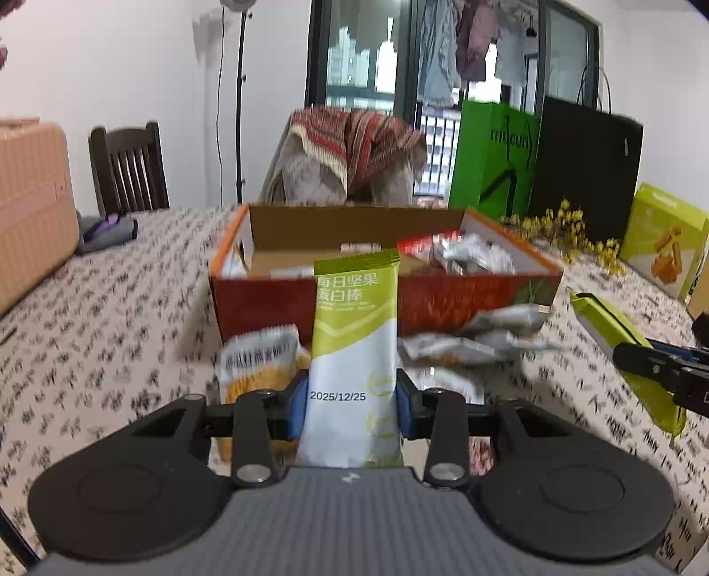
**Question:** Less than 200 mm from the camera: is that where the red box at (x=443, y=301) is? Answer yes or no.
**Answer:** no

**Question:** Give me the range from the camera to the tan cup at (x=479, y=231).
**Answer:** I'd need a view that shows the tan cup, and this one doesn't.

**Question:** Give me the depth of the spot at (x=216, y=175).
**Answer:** 1683 mm

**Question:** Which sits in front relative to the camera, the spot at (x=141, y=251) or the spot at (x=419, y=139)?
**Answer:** the spot at (x=141, y=251)

